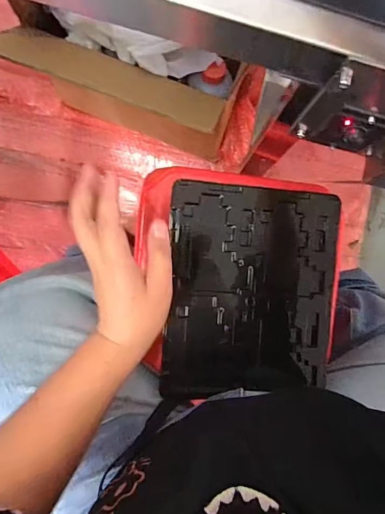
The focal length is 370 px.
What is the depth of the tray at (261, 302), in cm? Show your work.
Edge pixels: (247, 185), (247, 390)
Actual size ≈ 26.6 cm
Size in pixels = 390 - 185 = 205 px
Distance = focal length * actual size / size in pixels = 370 * 26.6 / 205 = 48.0 cm
